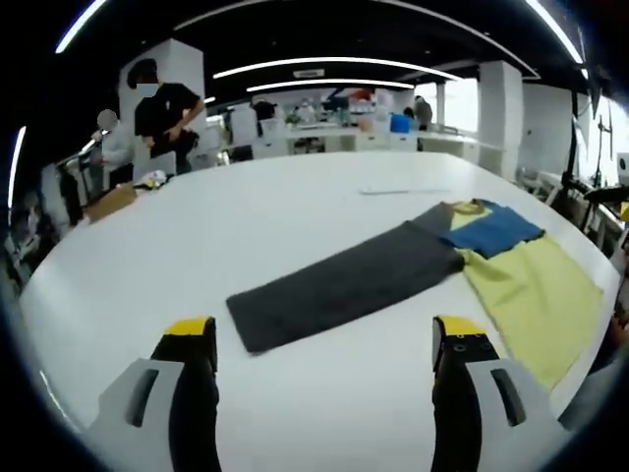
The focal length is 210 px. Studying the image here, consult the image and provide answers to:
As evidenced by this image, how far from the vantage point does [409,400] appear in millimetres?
119

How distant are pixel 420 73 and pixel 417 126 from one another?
2.818 metres

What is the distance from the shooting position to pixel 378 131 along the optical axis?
7.470ft

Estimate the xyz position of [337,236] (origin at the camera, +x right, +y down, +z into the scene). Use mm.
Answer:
(23, 8, 345)

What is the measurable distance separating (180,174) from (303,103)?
5.718 m

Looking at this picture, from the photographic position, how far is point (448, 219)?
36.0 centimetres

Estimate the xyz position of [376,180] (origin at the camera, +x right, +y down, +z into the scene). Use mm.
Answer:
(158, -150, 590)

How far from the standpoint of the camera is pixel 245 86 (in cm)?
483.4

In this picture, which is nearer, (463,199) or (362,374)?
(362,374)

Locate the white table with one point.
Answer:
[147, 295]

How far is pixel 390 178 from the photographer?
609mm

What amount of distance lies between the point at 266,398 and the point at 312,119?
6278 mm

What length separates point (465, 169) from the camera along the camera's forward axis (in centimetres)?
73.8

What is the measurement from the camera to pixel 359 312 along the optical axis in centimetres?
21.1

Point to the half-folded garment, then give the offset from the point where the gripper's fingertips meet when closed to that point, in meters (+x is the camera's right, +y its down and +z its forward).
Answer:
[432,265], offset (0.155, -0.002, 0.135)

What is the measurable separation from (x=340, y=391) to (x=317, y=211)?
34.0 centimetres

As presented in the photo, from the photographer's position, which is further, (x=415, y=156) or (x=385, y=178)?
(x=415, y=156)

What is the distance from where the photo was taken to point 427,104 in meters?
3.670

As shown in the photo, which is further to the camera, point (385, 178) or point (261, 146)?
point (261, 146)
